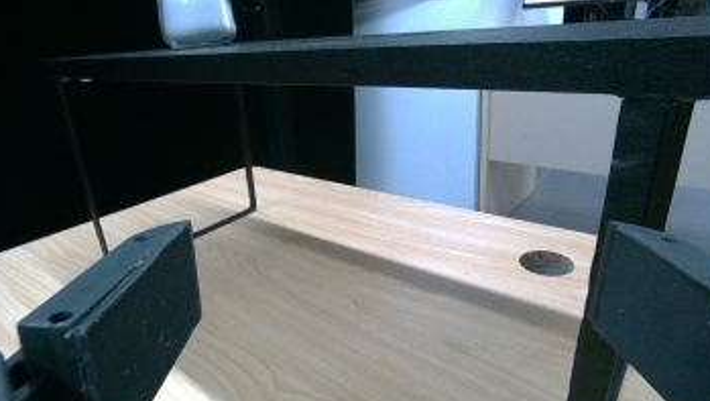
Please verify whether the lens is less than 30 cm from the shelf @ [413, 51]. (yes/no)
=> yes
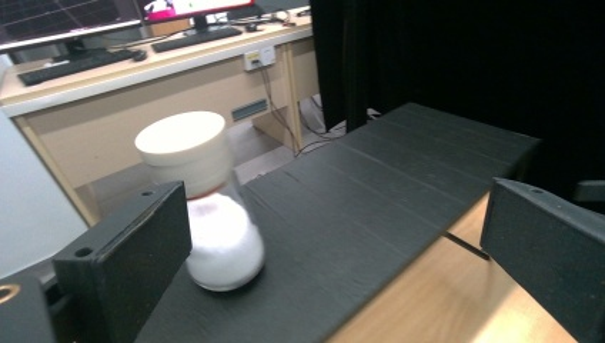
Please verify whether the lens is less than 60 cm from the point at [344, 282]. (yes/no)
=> yes
